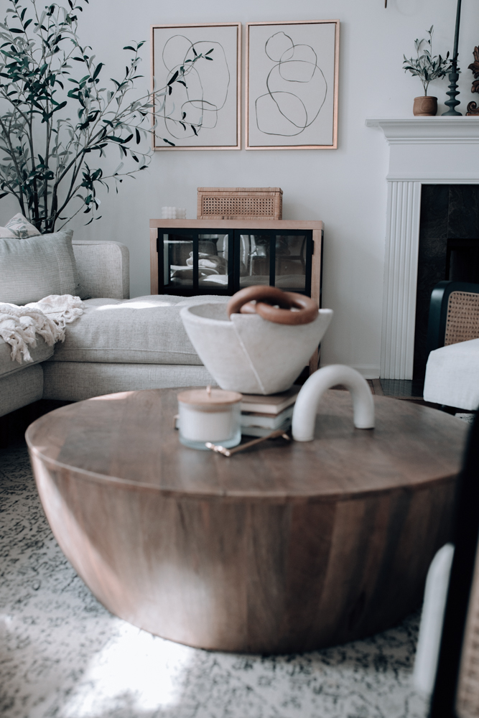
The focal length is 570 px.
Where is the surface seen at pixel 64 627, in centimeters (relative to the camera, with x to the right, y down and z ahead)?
(-32, 49, 105)

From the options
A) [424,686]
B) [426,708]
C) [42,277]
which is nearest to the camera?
[424,686]

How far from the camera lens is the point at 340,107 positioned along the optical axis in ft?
10.9

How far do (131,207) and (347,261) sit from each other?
1.40 metres

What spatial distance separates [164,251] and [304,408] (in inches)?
93.8

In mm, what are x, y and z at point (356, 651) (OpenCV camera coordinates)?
(200, 500, 975)

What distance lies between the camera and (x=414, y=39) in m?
3.23

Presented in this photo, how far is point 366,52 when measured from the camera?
3.27 metres

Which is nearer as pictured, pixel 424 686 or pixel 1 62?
pixel 424 686

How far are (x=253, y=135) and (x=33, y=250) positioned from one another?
63.2 inches

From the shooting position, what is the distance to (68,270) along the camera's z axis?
2652 millimetres

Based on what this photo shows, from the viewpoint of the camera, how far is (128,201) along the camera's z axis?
142 inches

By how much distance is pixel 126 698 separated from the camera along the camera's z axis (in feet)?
2.85

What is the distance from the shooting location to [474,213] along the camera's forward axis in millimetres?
3258

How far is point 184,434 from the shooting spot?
38.2 inches

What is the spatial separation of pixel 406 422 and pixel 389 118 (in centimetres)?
248

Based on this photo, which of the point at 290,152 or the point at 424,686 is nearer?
the point at 424,686

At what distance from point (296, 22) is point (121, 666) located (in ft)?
11.3

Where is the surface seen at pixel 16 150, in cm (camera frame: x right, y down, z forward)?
(-134, -125, 343)

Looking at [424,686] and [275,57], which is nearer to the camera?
[424,686]

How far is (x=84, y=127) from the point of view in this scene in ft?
9.89

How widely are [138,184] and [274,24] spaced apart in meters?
1.22

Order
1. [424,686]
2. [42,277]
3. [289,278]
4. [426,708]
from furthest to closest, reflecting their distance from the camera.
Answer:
[289,278] → [42,277] → [426,708] → [424,686]
